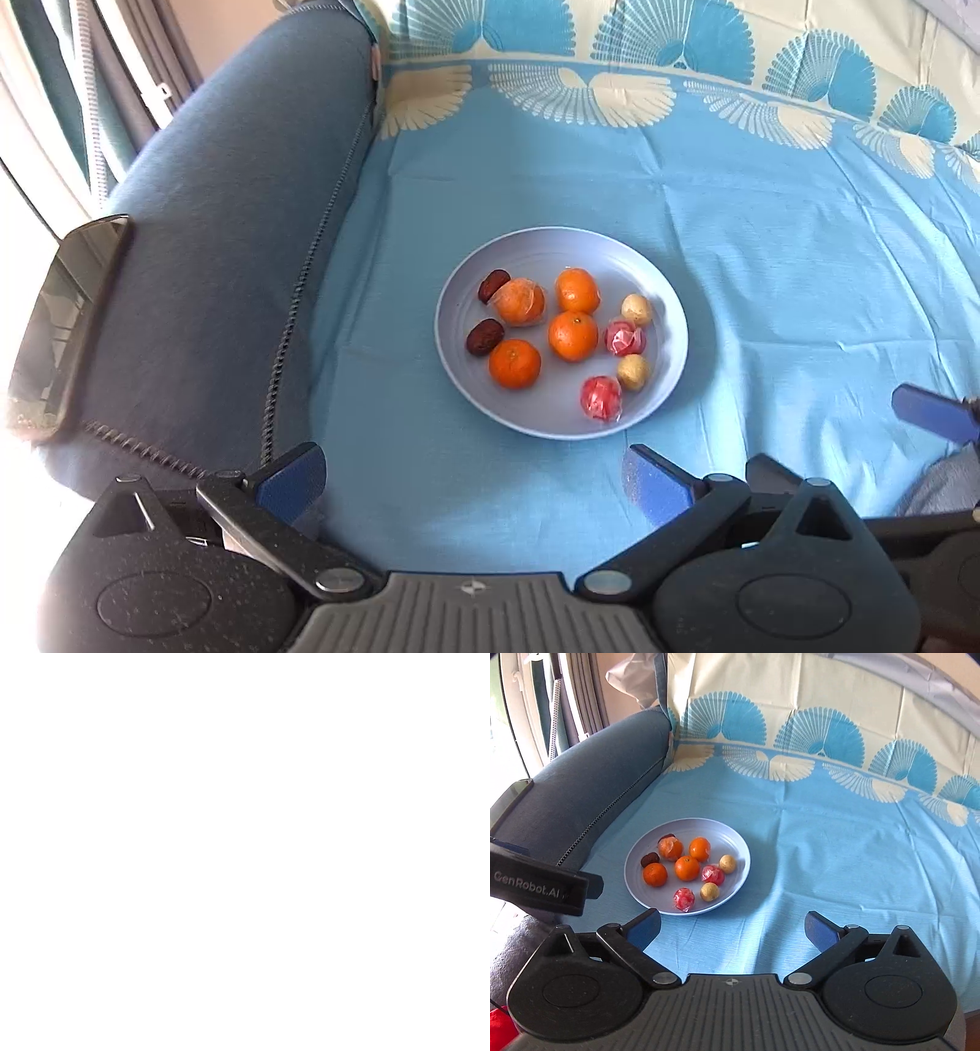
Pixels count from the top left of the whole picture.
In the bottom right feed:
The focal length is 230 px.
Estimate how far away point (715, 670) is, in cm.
49.7
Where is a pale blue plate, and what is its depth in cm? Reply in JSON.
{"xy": [735, 848], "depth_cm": 37.5}
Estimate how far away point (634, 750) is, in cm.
48.5
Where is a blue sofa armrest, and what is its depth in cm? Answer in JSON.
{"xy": [581, 781], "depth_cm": 35.3}
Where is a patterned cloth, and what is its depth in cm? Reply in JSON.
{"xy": [841, 843], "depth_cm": 40.1}
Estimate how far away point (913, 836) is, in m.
0.409
